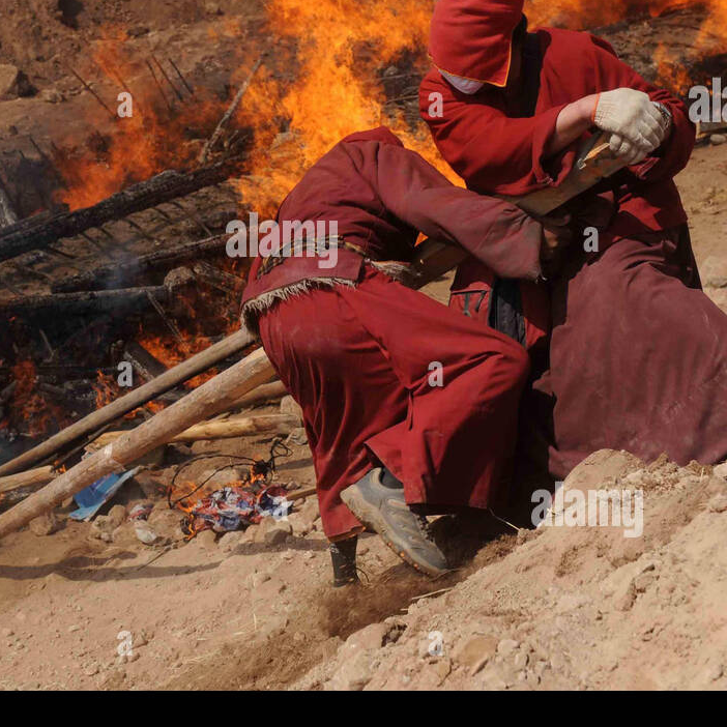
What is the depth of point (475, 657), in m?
2.646
